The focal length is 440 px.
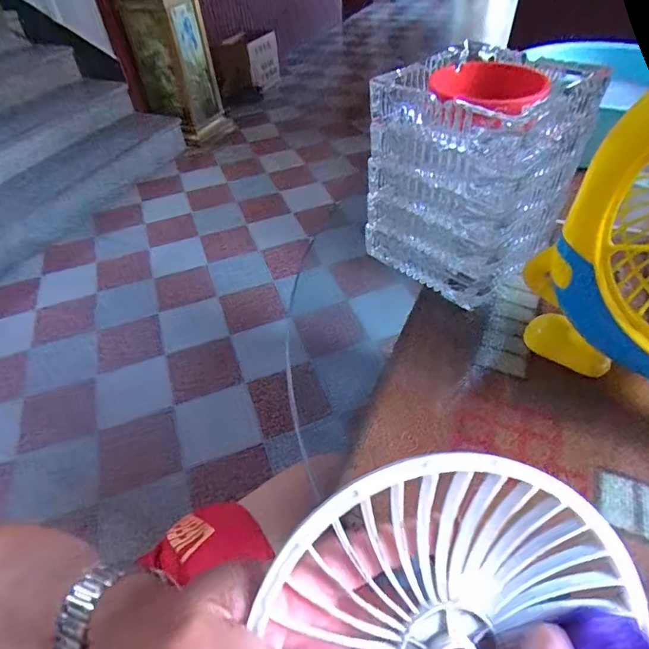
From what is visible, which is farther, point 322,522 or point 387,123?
point 387,123

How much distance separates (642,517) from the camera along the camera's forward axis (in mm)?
301

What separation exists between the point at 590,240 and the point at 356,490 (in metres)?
0.26

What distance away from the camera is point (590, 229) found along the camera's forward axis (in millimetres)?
314

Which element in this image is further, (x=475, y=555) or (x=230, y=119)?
(x=230, y=119)

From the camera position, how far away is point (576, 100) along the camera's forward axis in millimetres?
348

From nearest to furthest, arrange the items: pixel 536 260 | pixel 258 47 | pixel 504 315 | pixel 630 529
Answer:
1. pixel 630 529
2. pixel 536 260
3. pixel 504 315
4. pixel 258 47

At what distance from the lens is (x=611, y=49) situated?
0.62 meters

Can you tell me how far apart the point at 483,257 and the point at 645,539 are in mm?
243

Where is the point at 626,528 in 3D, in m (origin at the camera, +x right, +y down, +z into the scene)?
(0.203, 0.137, 0.296)

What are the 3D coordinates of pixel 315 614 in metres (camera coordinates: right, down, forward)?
(-0.004, 0.130, 0.197)

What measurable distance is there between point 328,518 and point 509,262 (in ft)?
1.06

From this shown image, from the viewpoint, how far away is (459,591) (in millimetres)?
204

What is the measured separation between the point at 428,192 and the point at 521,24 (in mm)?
1185

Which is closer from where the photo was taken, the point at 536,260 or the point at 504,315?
the point at 536,260

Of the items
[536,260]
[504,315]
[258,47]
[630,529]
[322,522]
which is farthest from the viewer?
[258,47]

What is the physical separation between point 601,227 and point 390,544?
259 mm

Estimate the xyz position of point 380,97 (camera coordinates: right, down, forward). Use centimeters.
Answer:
(5.0, -20.4, 39.5)

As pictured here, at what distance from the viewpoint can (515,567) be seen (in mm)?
207

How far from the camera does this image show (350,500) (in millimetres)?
189

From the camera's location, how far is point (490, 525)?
0.21 metres

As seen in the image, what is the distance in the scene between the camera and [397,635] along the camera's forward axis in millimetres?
200

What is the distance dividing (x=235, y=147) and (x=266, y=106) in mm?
581
